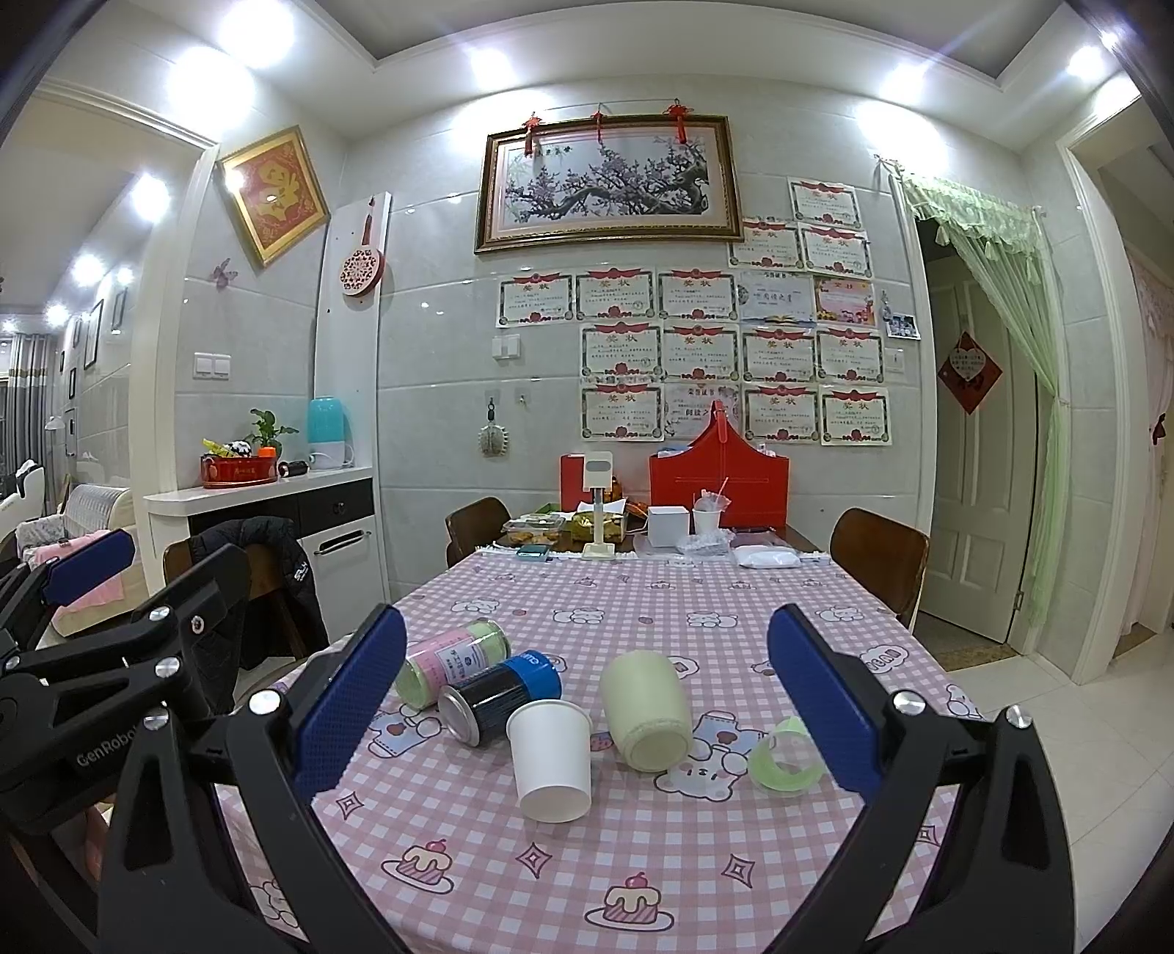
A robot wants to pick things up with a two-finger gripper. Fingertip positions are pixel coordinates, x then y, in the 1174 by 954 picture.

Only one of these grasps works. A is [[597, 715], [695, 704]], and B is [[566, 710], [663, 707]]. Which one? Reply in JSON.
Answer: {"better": "A", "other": "finger_hits_object"}

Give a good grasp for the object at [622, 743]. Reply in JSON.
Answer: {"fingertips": [[597, 712], [693, 702]]}

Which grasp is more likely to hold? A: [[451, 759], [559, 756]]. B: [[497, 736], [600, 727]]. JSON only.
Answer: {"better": "B", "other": "finger_hits_object"}

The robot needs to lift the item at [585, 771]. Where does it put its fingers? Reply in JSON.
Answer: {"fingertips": [[502, 772], [603, 772]]}

